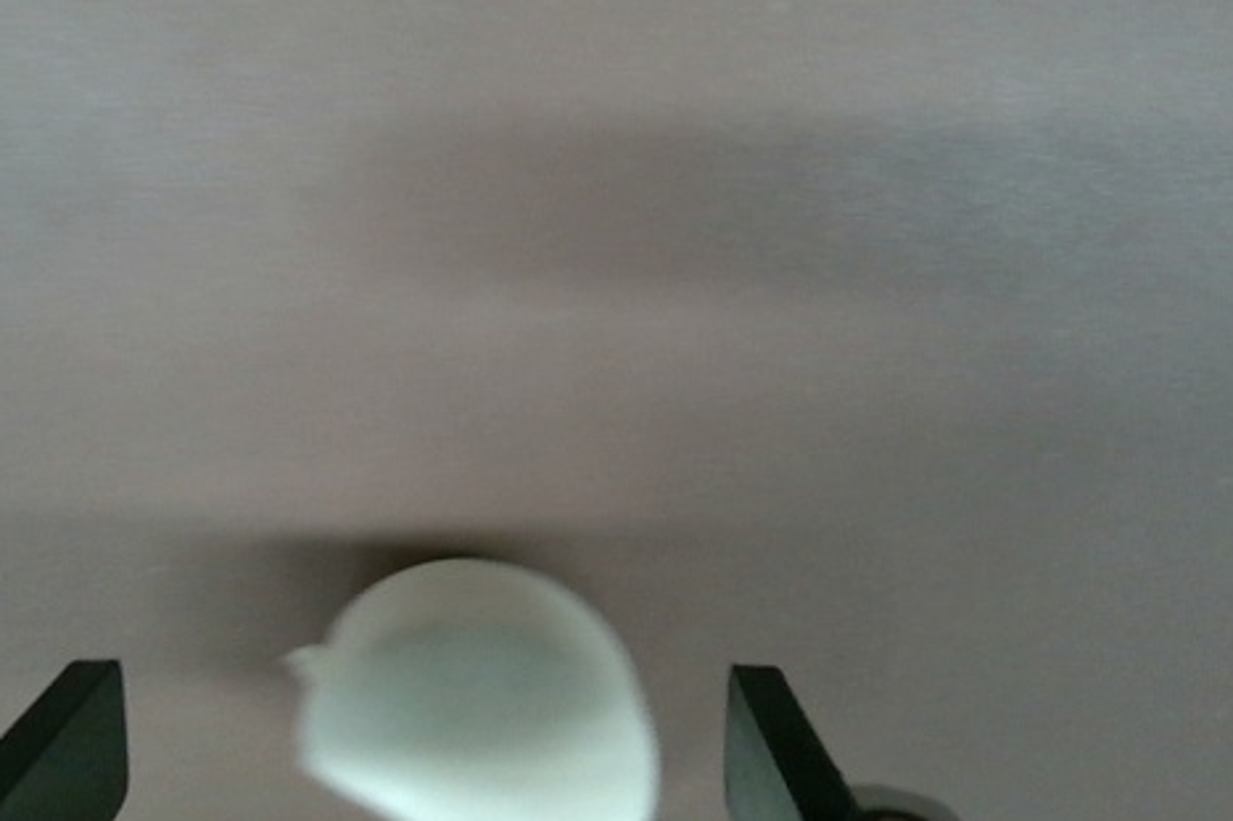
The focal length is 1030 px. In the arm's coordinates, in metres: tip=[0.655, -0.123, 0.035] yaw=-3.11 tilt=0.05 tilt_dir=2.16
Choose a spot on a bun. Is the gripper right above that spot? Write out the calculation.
Bun: pixel (484, 724)
Where the gripper would land: (426, 703)
Gap right in the picture: about 0.010 m
Gap up in the picture: about -0.004 m
Picture right, in the arm's axes = (cos(yaw), sin(yaw)) = (cos(-3.11), sin(-3.11)) = (-1.000, -0.032)
Picture up, in the arm's axes = (-sin(yaw), cos(yaw)) = (0.032, -1.000)
Move = gap right * picture right + gap up * picture up = 0.010 * (-1.000, -0.032) + (-0.004) * (0.032, -1.000) = (-0.010, 0.004) m
Target = tip + move = (0.655, -0.123) + (-0.010, 0.004) = (0.645, -0.119) m
Distance to move = sqrt((-0.010)^2 + 0.004^2) = 0.011 m
Lined up (within 0.02 m)? 0.011 < 0.02, so yes
